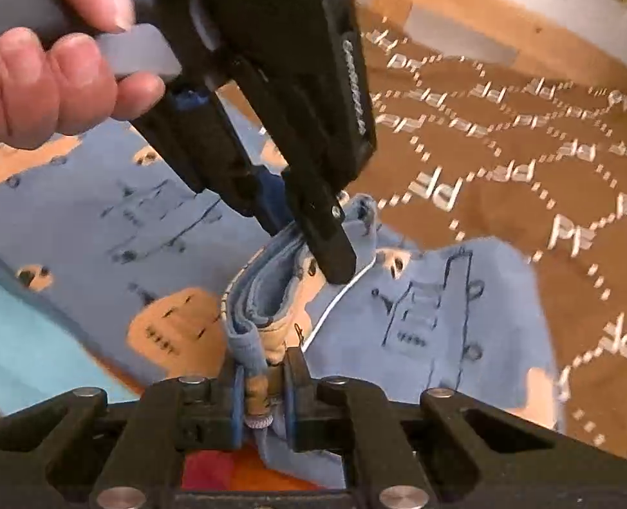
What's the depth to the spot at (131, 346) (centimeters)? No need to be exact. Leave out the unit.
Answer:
17
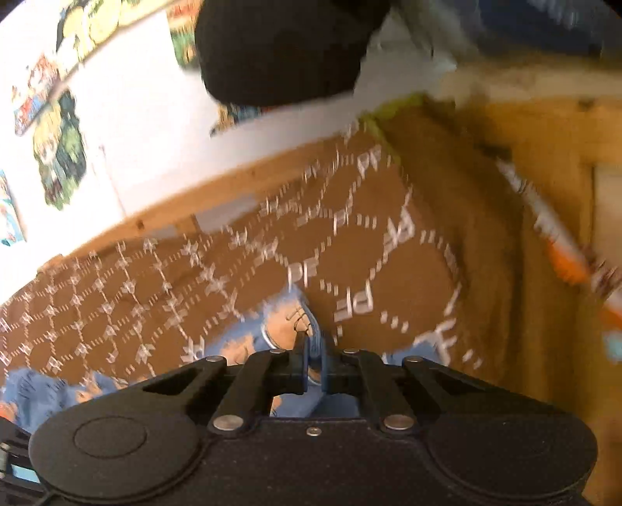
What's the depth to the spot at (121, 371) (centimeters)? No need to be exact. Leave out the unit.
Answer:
32
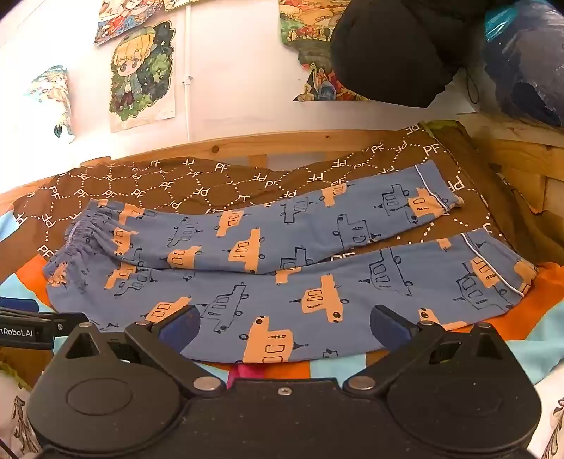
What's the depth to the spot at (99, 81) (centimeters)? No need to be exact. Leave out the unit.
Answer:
61
